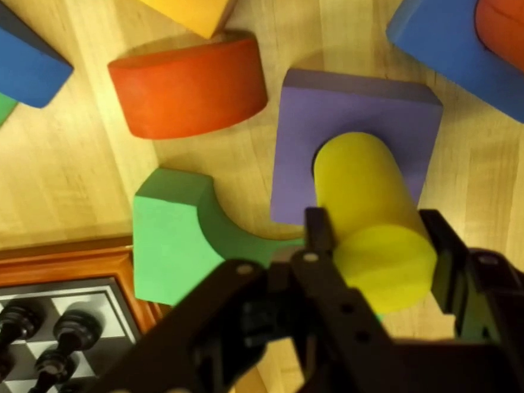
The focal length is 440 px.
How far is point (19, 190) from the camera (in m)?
0.287
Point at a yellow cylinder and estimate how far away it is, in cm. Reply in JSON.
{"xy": [386, 256], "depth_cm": 14.3}
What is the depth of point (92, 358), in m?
0.330
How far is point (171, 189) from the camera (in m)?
0.248
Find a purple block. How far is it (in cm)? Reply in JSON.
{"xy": [333, 104], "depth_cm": 20.2}
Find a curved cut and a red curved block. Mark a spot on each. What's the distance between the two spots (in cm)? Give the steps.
Curved cut: at (188, 237), depth ≈ 24.6 cm
Red curved block: at (190, 89), depth ≈ 20.5 cm
Difference across the image ≈ 7.5 cm
Depth difference = 24.6 - 20.5 = 4.1 cm
Total distance = √(difference across the image² + depth difference²) = √(7.5² + 4.1²) = 8.5 cm
